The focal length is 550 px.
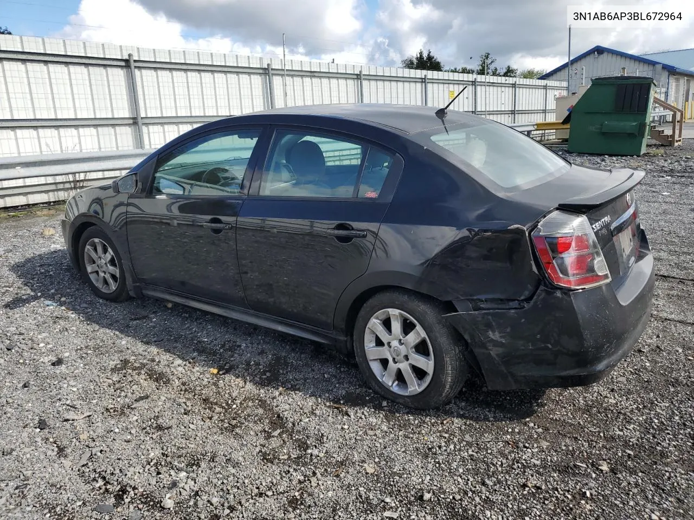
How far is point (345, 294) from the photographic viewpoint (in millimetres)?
3275

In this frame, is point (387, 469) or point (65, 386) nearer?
point (387, 469)

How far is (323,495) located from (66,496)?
1201 millimetres

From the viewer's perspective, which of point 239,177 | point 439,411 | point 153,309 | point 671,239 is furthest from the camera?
point 671,239

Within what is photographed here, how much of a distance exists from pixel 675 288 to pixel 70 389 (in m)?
4.88

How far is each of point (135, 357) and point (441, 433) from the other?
227 cm

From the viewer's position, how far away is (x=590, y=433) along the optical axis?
2895mm

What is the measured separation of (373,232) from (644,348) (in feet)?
7.11

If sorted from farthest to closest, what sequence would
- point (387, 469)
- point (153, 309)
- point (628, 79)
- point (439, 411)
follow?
point (628, 79)
point (153, 309)
point (439, 411)
point (387, 469)

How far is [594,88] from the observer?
583 inches

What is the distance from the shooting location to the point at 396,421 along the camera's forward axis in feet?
10.1

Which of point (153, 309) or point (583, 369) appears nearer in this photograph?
point (583, 369)

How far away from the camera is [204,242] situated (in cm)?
396

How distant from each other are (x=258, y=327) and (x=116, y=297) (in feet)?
4.71

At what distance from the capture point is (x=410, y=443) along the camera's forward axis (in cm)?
288

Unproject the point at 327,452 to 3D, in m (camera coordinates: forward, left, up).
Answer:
(2.83, 0.10, -1.00)

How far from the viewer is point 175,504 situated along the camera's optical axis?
8.16 ft

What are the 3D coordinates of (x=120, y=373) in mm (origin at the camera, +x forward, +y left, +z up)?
(3701, 1537, -771)

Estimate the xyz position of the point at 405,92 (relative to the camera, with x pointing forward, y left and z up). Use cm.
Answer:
(1909, -206, 588)

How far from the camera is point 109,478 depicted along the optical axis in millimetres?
2660

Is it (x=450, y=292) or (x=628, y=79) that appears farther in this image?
(x=628, y=79)

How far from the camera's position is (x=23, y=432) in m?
3.04

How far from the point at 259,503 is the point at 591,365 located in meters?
1.74
